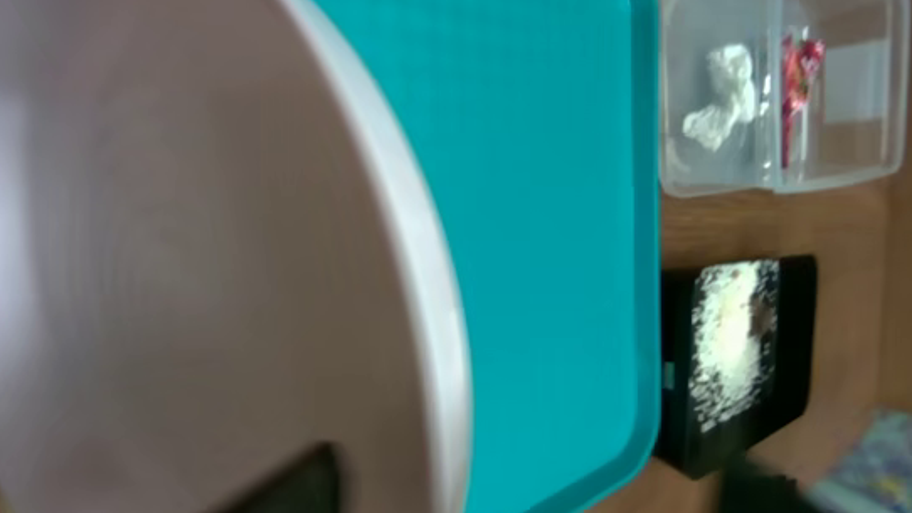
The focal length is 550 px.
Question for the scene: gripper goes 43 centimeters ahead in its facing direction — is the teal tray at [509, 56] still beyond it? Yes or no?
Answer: no
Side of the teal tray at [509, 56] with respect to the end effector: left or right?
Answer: left
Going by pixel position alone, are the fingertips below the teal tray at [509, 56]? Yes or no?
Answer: yes
